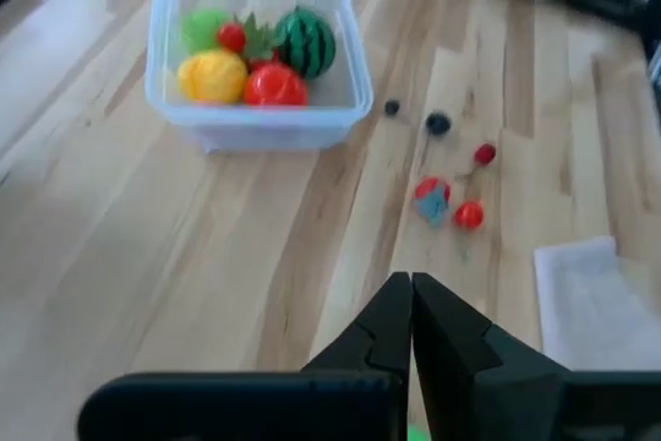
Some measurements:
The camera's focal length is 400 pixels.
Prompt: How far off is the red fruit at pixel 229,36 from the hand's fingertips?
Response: 33.2 cm

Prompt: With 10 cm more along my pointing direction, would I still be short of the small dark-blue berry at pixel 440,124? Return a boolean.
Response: True

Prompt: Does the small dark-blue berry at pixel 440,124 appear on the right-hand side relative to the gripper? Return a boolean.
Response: True

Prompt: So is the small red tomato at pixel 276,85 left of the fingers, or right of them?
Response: Left

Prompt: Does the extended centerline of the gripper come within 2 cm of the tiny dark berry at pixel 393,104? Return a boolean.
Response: False

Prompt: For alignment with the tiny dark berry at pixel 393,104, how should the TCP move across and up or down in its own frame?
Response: Right 0.1 cm, up 3.1 cm

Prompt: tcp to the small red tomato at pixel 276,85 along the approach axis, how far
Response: 26.3 cm

